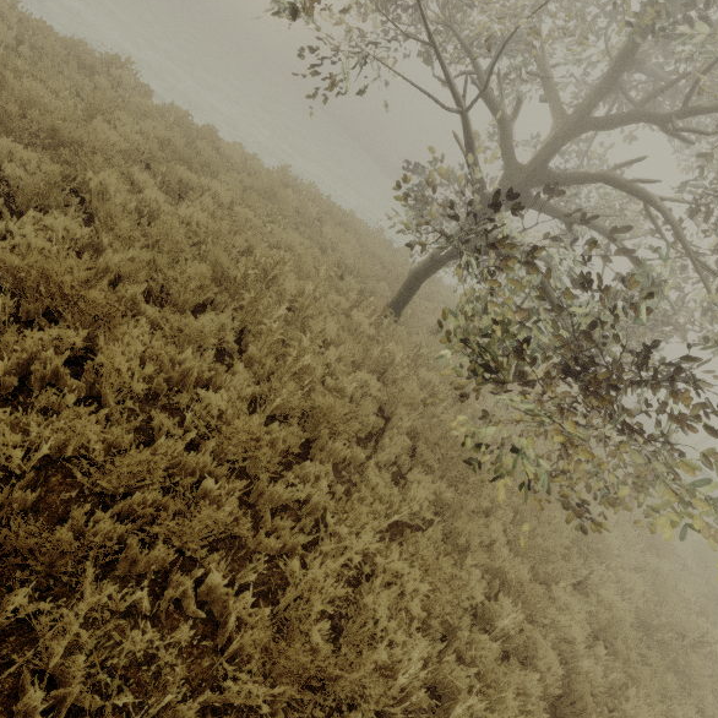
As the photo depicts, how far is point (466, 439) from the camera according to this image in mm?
4987

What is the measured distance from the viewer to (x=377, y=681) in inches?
120

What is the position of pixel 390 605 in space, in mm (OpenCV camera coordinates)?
(297, 2350, 3759)

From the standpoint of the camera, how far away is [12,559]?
2386 millimetres

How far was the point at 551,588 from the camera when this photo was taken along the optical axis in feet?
17.8

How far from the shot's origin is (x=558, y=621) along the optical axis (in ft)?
17.4

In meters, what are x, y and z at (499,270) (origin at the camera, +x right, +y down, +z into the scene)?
(1.66, -1.06, 4.64)

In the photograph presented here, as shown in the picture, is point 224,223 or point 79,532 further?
point 224,223

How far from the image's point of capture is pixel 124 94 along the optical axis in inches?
371

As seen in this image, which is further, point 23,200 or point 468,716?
point 23,200

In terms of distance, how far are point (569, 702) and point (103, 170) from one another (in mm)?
8793

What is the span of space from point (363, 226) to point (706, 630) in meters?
13.4

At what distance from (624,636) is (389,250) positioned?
12018mm

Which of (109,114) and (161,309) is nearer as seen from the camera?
(161,309)

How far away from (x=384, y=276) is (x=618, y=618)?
29.6ft

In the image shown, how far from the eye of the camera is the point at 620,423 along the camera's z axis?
4327 mm

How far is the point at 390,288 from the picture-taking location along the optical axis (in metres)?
11.3

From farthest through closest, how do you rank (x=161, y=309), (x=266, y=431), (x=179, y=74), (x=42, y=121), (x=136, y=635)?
(x=179, y=74) > (x=42, y=121) > (x=161, y=309) > (x=266, y=431) > (x=136, y=635)

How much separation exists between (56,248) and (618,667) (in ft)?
28.2

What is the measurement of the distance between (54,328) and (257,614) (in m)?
3.07

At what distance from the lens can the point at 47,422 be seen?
3.14 metres

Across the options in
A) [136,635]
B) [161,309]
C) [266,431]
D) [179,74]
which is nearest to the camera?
[136,635]
